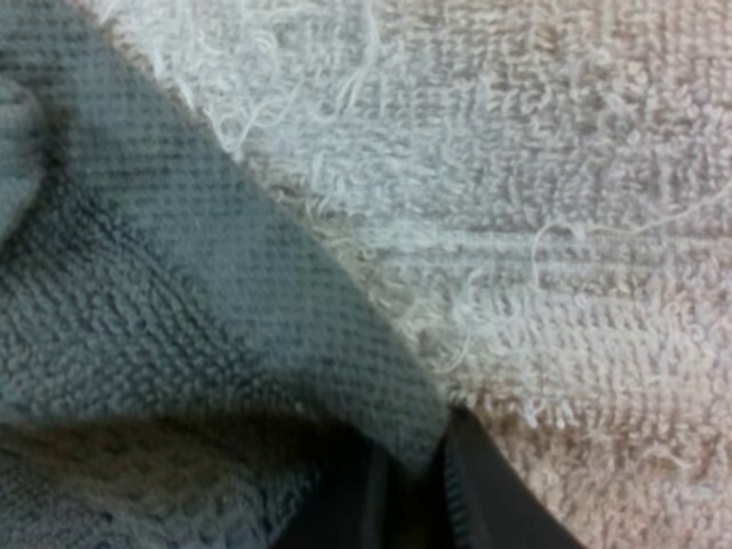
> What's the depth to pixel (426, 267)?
107mm.
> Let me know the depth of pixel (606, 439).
Around 113mm.
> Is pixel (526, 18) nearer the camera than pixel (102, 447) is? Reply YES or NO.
YES
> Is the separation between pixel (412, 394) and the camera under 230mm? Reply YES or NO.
YES
